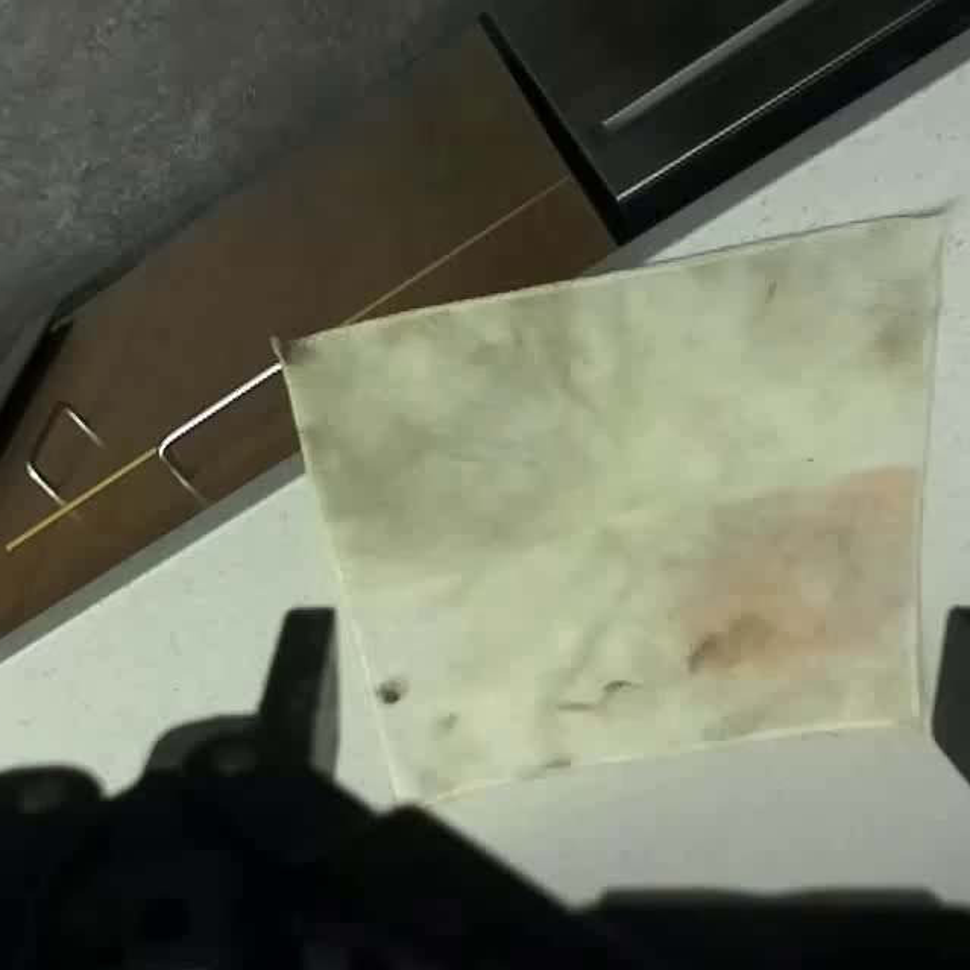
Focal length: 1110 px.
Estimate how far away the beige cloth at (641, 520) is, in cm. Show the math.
Physical size: about 28.9 cm
Opposite edges: (340, 580), (920, 465)
Size in the image = sqrt((920 - 340)^2 + (580 - 465)^2) = 591 px
Distance from the camera = focal length * physical size / size in the image = 1110 * 28.9 / 591 = 54.3 cm
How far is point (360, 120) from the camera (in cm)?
116.8
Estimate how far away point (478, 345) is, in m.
0.497
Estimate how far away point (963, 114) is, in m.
0.454
